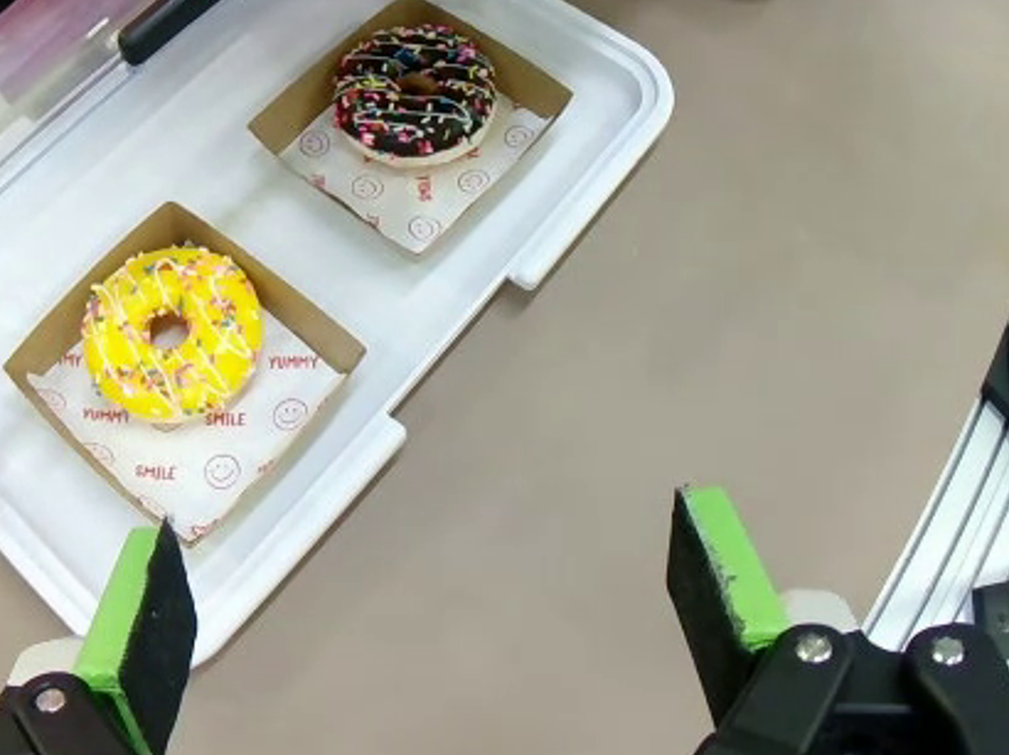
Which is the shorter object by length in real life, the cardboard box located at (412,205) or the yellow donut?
The yellow donut
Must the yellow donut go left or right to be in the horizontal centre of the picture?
Right
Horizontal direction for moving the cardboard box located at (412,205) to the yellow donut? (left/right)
Left
